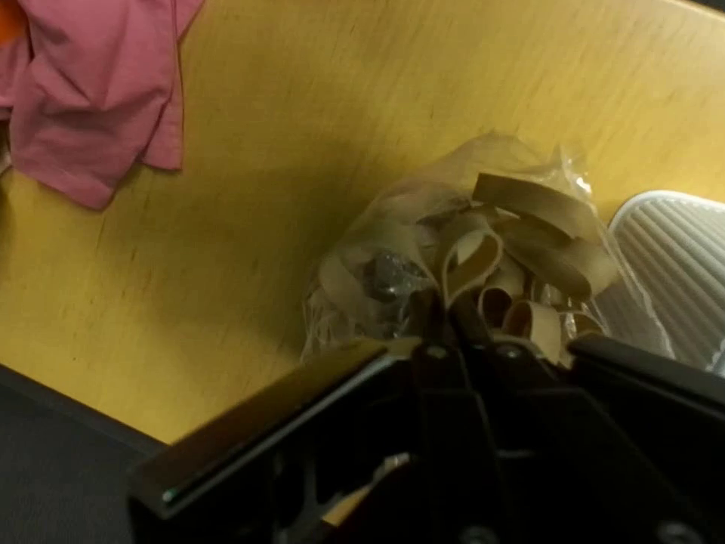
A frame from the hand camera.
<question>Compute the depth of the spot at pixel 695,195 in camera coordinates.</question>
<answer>Depth: 34.3 centimetres.</answer>
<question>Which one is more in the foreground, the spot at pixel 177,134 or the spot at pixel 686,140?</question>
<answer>The spot at pixel 686,140 is closer.</answer>
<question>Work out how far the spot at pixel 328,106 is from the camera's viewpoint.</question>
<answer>Maybe 37.2 centimetres.</answer>
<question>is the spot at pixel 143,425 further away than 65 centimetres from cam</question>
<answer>no</answer>
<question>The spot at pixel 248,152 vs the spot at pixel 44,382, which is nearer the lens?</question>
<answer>The spot at pixel 248,152.</answer>
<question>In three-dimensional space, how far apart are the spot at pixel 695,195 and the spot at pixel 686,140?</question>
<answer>Looks like 3.4 centimetres.</answer>
